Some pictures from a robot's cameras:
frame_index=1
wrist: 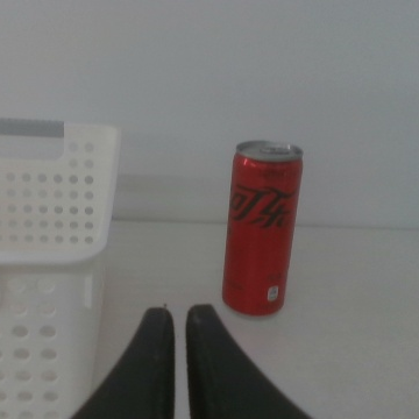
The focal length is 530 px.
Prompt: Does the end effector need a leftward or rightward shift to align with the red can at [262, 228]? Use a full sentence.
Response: Measured against the claw, the red can at [262, 228] lies right.

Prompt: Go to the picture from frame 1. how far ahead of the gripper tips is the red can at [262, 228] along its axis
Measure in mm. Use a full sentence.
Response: Along the tool axis, the red can at [262, 228] sits beyond the tool tip by 287 mm.

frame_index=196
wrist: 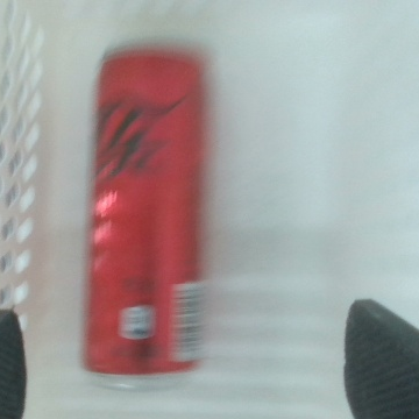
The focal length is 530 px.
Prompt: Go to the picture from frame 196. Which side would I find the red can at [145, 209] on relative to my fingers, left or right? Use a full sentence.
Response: Relative to the end effector, the red can at [145, 209] falls on the left.

